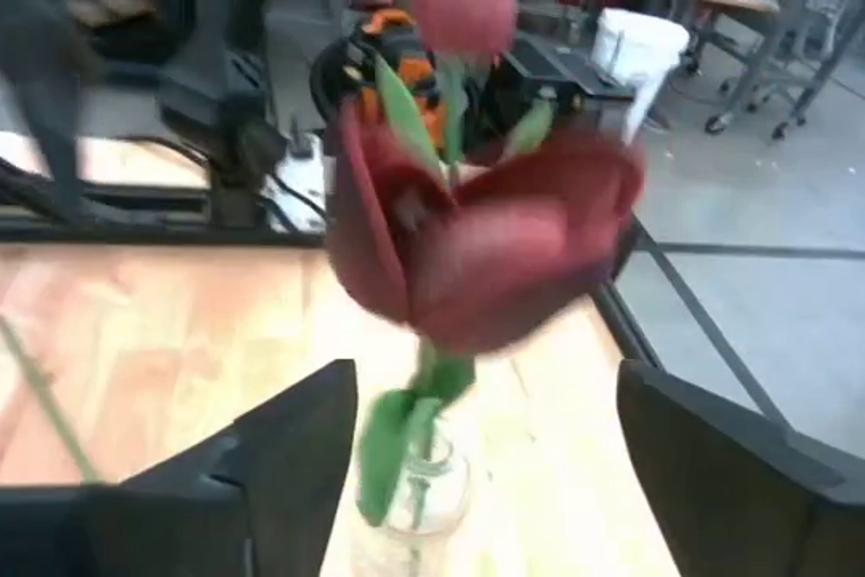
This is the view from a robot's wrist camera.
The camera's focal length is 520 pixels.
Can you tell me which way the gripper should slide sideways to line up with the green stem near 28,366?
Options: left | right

left

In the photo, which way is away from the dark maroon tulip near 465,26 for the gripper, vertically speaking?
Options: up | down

down

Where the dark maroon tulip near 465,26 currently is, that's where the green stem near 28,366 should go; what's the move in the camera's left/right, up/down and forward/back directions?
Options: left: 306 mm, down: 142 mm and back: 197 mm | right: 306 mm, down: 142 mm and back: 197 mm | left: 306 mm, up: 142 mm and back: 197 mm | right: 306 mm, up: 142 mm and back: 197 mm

right: 306 mm, up: 142 mm and back: 197 mm

